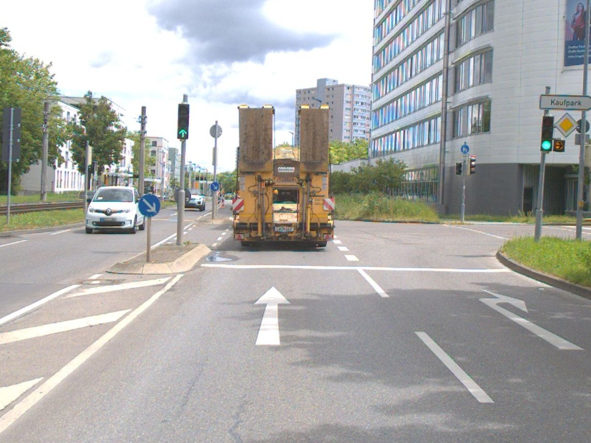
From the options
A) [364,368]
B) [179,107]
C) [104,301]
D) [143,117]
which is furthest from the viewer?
[143,117]

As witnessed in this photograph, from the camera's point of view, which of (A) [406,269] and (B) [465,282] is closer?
(B) [465,282]

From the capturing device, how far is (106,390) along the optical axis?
21.2 ft

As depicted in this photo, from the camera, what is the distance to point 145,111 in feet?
237

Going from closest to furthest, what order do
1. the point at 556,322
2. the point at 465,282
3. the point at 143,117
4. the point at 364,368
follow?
the point at 364,368, the point at 556,322, the point at 465,282, the point at 143,117

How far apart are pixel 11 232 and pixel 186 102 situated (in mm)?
8810

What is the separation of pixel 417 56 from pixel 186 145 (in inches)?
2361

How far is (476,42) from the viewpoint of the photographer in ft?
190

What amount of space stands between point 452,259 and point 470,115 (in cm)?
4108

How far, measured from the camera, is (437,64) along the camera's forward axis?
2723 inches

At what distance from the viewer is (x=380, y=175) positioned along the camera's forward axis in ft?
183

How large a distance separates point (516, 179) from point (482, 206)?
12.2ft

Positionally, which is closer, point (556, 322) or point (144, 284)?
point (556, 322)

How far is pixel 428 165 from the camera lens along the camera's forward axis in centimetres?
7056

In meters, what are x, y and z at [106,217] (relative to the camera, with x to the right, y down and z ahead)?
(-6.32, -0.14, 27.89)

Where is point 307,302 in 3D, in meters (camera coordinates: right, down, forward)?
(0.17, 1.06, 11.50)

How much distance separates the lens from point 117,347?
320 inches

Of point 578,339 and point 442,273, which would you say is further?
point 442,273

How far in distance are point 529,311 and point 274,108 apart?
10.7m

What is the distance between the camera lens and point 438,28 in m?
68.9

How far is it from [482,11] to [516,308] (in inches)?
1944

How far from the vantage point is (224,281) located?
1400 cm

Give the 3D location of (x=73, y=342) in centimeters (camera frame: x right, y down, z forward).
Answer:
(-221, 114, 837)
